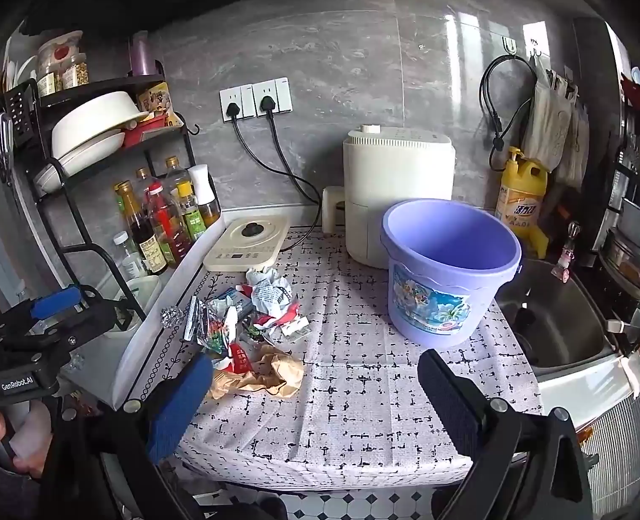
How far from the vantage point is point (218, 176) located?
0.652 meters

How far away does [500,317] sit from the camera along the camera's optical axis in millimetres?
378

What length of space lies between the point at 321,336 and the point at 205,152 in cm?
56.1

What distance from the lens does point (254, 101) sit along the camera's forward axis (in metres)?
0.520

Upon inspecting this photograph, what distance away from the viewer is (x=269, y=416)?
0.925ft

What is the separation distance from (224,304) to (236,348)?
0.086 metres

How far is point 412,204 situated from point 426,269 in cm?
15.7

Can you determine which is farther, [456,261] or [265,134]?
[265,134]

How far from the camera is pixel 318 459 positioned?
23.2cm

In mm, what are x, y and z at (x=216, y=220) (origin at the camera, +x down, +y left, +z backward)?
(-111, 281, -663)

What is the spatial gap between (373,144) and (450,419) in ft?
1.262

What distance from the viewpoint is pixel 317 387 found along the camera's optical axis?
31.5 cm

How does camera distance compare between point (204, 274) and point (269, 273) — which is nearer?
point (269, 273)

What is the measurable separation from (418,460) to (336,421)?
11.4 cm

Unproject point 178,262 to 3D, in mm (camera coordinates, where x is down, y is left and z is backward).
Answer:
(1, 345, -568)

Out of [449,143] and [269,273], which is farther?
[269,273]

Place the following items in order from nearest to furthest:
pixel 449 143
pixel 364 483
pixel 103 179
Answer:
pixel 364 483, pixel 449 143, pixel 103 179

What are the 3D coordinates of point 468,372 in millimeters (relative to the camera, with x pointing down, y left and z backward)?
(157, -214, -302)

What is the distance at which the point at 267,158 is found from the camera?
0.616 metres

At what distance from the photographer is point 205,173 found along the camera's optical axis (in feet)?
1.933

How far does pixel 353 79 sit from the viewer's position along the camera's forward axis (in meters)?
0.482

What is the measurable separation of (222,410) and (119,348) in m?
0.276

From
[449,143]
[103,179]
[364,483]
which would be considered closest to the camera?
[364,483]
